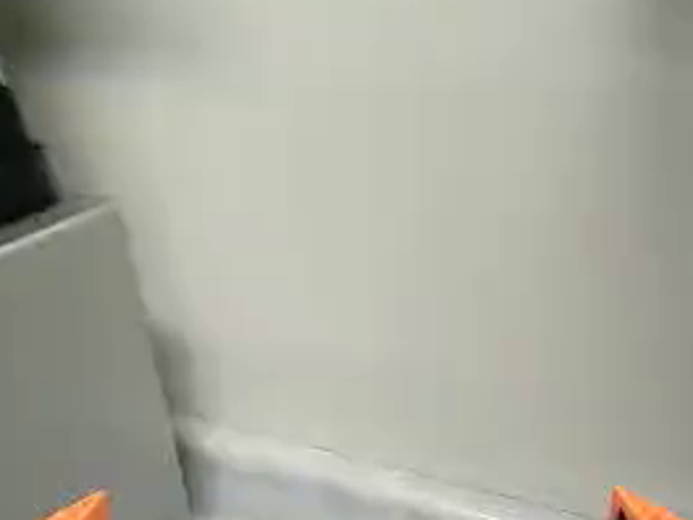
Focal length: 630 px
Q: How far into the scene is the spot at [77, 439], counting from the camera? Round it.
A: 40 cm
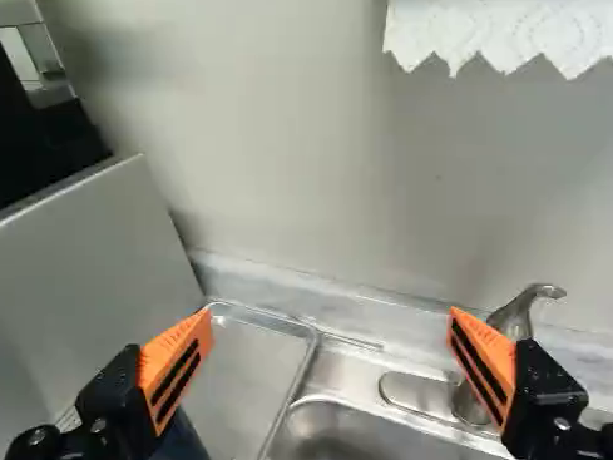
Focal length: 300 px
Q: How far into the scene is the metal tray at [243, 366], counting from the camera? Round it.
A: 50 cm
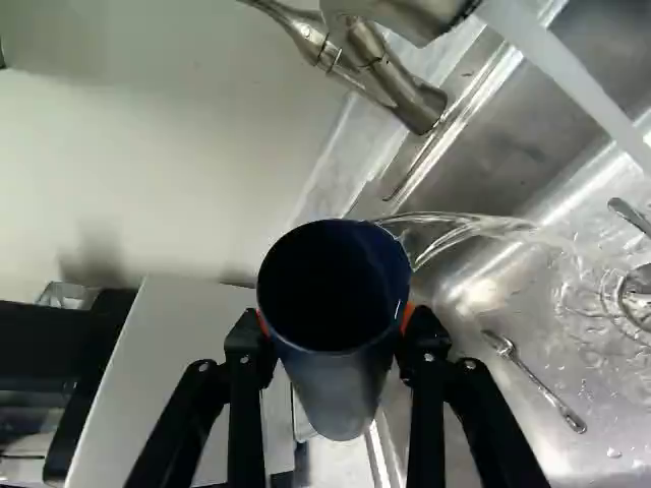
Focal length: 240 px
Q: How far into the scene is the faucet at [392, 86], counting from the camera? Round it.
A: 25 cm
